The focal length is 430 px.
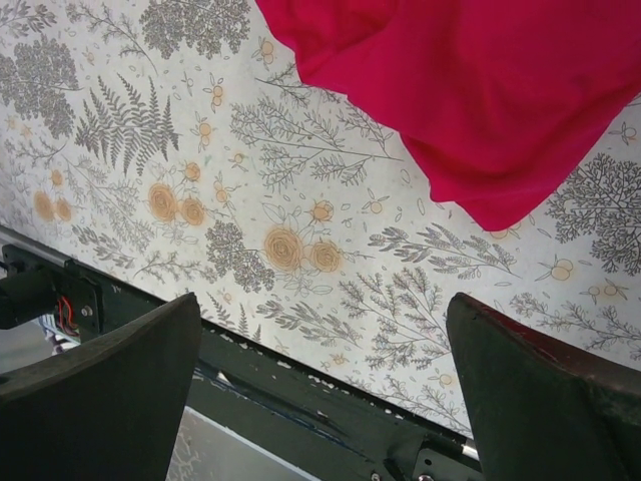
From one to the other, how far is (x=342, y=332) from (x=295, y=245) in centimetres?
8.6

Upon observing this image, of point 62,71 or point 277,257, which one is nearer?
point 277,257

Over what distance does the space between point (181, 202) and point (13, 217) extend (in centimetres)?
32.4

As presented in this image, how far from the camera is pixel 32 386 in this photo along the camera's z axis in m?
0.071

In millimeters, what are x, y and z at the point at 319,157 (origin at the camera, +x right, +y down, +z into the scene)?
(0, -65, 343)

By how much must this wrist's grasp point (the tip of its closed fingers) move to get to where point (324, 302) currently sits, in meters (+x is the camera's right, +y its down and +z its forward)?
(0.002, 0.034, 0.232)

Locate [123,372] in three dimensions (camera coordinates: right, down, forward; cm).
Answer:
(-4.2, 2.8, 9.2)

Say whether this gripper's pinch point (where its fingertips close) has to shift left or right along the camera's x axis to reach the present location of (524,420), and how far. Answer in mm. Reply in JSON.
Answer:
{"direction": "right", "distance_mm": 42}

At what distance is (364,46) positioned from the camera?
27.2 centimetres

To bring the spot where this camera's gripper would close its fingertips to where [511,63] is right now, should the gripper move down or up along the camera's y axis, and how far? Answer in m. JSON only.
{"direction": "up", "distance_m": 0.118}

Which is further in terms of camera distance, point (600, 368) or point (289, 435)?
point (289, 435)

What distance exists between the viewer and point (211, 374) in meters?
0.479

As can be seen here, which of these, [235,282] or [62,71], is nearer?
[235,282]

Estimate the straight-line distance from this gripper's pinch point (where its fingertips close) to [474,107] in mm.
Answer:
167

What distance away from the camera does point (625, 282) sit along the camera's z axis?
0.871 ft

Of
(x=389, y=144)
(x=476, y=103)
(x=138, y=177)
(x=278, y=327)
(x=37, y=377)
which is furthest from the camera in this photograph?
(x=138, y=177)

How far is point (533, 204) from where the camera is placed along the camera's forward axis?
0.878ft

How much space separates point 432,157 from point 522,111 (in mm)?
58

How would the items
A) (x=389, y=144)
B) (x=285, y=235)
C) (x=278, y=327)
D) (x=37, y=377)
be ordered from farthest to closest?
(x=278, y=327) → (x=285, y=235) → (x=389, y=144) → (x=37, y=377)

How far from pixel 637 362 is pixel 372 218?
0.660ft

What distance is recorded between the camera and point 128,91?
16.59 inches

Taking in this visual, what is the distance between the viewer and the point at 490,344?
10.8cm

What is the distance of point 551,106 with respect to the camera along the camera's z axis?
9.37 inches

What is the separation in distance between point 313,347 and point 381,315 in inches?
3.15

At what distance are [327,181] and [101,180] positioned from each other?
280 millimetres

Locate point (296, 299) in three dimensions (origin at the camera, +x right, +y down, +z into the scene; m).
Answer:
(-0.021, 0.053, 0.394)

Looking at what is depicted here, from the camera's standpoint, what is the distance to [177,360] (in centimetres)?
12.3
